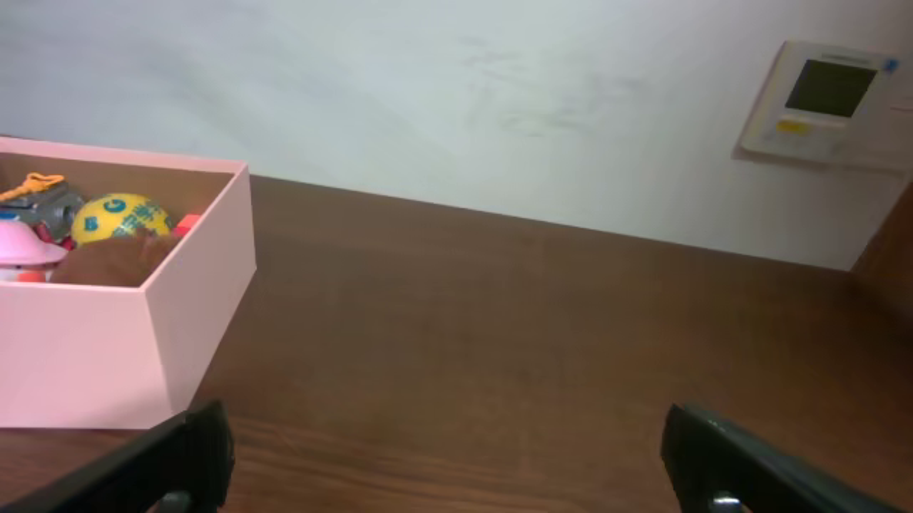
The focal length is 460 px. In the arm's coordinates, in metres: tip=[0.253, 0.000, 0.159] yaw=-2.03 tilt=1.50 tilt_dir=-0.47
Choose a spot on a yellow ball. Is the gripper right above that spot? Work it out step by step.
Yellow ball: at (111, 214)
Spot straight below the gripper: below the picture
Error right in the picture ≈ -0.242 m
Error up in the picture ≈ 0.242 m
Picture right, in the arm's axes = (cos(yaw), sin(yaw)) = (cos(-2.03), sin(-2.03)) = (-0.443, -0.896)
Picture up, in the arm's axes = (-sin(yaw), cos(yaw)) = (0.896, -0.443)
Move = error right * picture right + error up * picture up = -0.242 * (-0.443, -0.896) + 0.242 * (0.896, -0.443) = (0.324, 0.110) m
Target = tip + move = (0.253, 0.000) + (0.324, 0.110) = (0.577, 0.110) m
Length of the move = sqrt(0.324^2 + 0.110^2) = 0.342 m
Lined up (within 0.02 m)? 0.342 >= 0.02, so no
